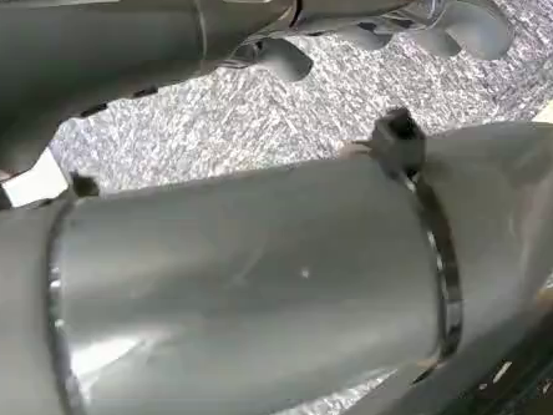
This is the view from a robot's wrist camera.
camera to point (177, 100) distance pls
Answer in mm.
908 mm.
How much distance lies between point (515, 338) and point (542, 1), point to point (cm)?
53 cm.
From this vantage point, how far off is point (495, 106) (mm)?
559 mm.
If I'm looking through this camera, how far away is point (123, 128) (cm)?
101 cm.
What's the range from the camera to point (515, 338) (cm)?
9 cm.
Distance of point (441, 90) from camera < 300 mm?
No.
